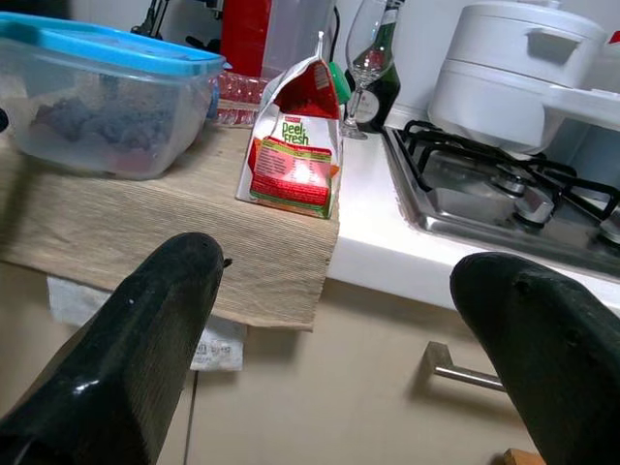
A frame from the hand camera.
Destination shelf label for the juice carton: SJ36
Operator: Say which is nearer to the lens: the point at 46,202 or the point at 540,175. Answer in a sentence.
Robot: It looks like the point at 46,202 is nearer.
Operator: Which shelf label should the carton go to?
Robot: Shelf SJ36
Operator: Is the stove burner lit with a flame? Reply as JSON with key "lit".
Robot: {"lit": false}
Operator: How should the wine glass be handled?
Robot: Grip it gently and keep it upright, since thin glass breaks easily.
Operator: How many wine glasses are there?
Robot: There is one wine glass.
